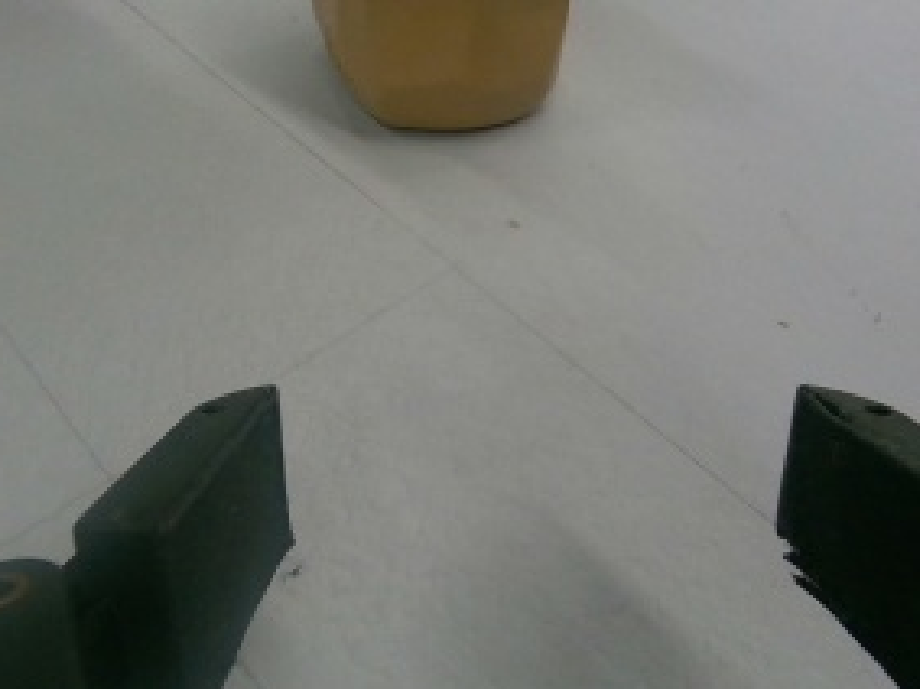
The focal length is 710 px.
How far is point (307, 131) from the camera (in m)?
0.21
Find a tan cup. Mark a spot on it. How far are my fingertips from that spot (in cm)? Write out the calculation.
Where the fingertips would meet: at (526, 430), depth ≈ 11.2 cm
Tan cup: at (443, 60), depth ≈ 19.1 cm
Ahead = object depth - fingertip depth = 19.1 - 11.2 = 7.9 cm
Right of the fingertips ≈ -1.6 cm
Down from the fingertips ≈ -9.6 cm
Total distance = √(ahead² + right² + down²) = √(7.9² + (-1.6)² + (-9.6)²) = 12.5 cm
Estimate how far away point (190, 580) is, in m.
0.07
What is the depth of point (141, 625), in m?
0.06
